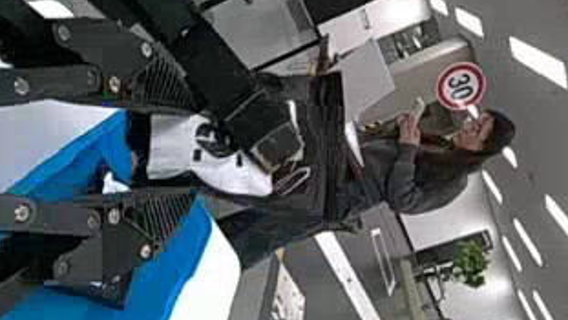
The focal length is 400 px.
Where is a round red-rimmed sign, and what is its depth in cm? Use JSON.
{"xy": [461, 86], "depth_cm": 369.0}
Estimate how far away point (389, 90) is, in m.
1.389
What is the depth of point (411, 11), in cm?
717.7
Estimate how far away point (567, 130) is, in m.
3.959
